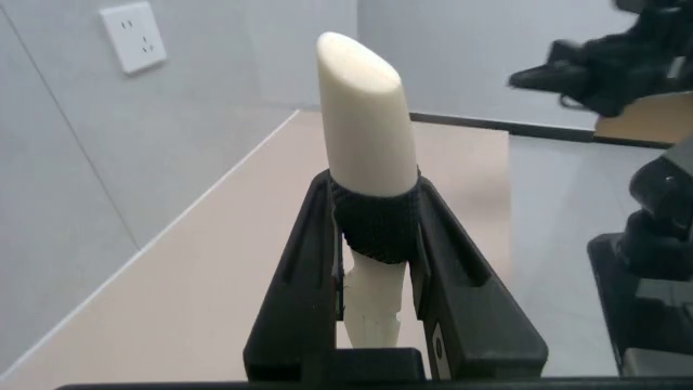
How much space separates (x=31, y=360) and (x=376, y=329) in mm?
532

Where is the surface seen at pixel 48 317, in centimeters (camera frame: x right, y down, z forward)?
(-39.4, 15.5, 46.5)

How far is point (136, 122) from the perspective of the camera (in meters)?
0.543

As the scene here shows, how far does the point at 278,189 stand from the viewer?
28.50 inches

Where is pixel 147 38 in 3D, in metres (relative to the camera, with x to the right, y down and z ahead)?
(-0.297, -0.245, 0.527)

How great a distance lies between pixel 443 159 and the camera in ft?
2.620

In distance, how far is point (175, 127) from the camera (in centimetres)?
61.8

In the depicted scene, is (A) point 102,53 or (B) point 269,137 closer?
(A) point 102,53

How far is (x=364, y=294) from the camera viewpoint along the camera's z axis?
0.118 m

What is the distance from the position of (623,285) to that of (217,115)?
723 millimetres

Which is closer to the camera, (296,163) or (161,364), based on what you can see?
(161,364)

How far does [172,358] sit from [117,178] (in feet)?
0.914

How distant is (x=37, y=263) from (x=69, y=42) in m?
0.280

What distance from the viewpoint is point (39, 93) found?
41.7cm

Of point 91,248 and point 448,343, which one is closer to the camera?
point 448,343

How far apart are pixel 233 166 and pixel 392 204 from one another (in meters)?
0.763

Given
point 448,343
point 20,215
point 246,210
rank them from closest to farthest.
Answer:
1. point 448,343
2. point 20,215
3. point 246,210

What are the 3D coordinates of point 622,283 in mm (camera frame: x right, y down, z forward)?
(347, 103, 439)

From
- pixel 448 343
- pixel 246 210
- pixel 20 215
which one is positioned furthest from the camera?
pixel 246 210

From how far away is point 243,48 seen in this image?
0.754 metres

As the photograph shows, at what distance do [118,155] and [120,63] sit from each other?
132 mm

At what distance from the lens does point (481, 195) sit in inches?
27.43

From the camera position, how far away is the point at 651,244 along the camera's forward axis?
42.1cm
